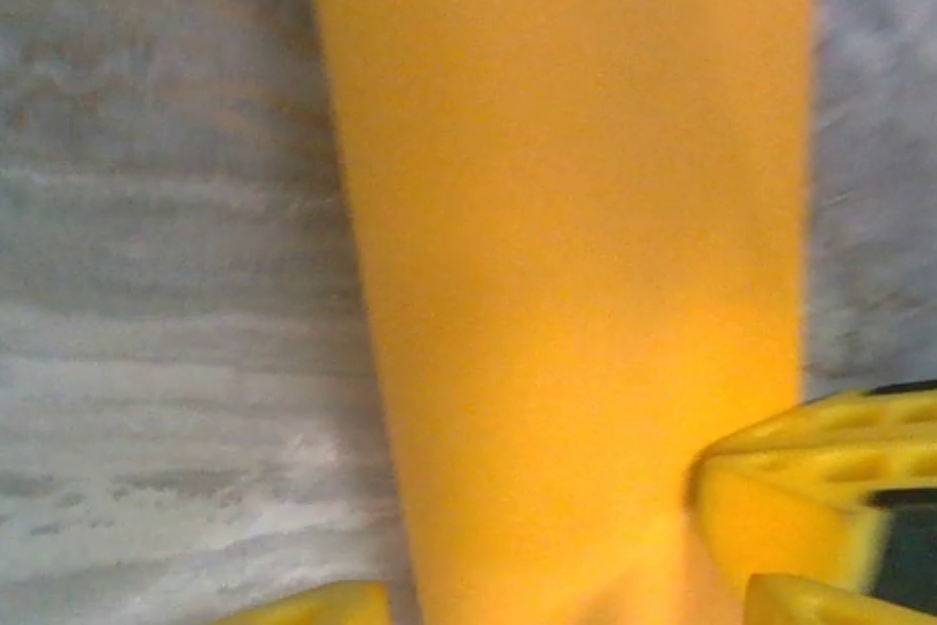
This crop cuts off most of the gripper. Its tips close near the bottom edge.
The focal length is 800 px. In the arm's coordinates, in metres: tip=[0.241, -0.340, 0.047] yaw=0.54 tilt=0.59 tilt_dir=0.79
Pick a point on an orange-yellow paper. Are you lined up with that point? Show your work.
Orange-yellow paper: at (566, 23)
Where the gripper would land: (439, 497)
Offset right in the picture: about 0.021 m
Offset up in the picture: about 0.067 m
Picture right, in the arm's axes = (cos(yaw), sin(yaw)) = (cos(0.54), sin(0.54)) = (0.858, 0.514)
Picture up, in the arm's axes = (-sin(yaw), cos(yaw)) = (-0.514, 0.858)
Move = offset right * picture right + offset up * picture up = 0.021 * (0.858, 0.514) + 0.067 * (-0.514, 0.858) = (-0.016, 0.068) m
Target = tip + move = (0.241, -0.340) + (-0.016, 0.068) = (0.225, -0.272) m
Length of the move = sqrt((-0.016)^2 + 0.068^2) = 0.070 m
Lined up (within 0.02 m)? 0.070 >= 0.02, so no
